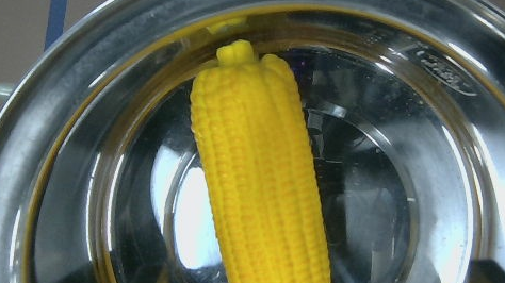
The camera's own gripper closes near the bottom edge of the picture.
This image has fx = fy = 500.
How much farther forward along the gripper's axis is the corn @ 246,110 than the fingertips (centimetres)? 4.0
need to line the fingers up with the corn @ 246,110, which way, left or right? left
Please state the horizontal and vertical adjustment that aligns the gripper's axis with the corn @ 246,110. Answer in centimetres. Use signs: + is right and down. (-2.5, -4.8)
